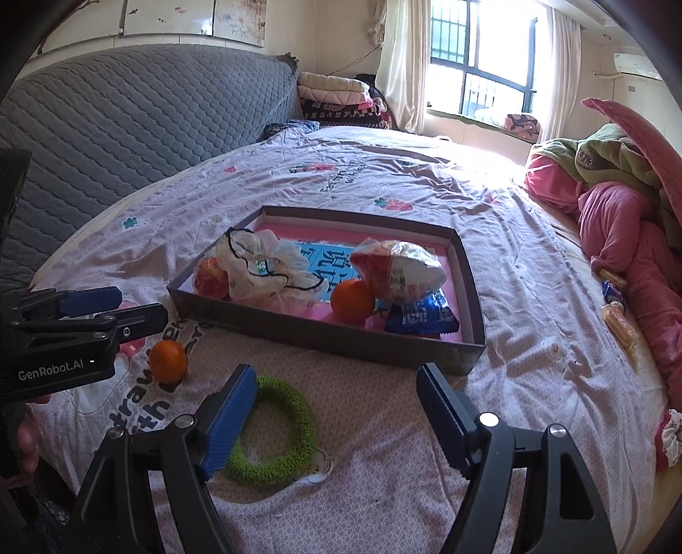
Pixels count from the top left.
(1) When you look at this photo, can you tell me which of the two, point (116, 266) or the blue packet at (420, 318), is positioned farther away from the camera that took it?
Solution: Point (116, 266)
(2) Which is more close to camera, the white plastic bag at (264, 266) or the wrapped snack at (400, 268)?
Solution: The wrapped snack
(3) Is the shallow dark tray at (323, 336) less than 40 cm away from where the picture was taken?
Solution: Yes
(4) Guess how far point (246, 376) is from the lens. (Unit: cm)
Solution: 10.3 cm
(5) please estimate depth for point (130, 197)
(Unit: cm)
Solution: 53.3 cm
(6) Which lies at the greater depth: point (365, 506) or point (339, 173)?
Solution: Point (339, 173)
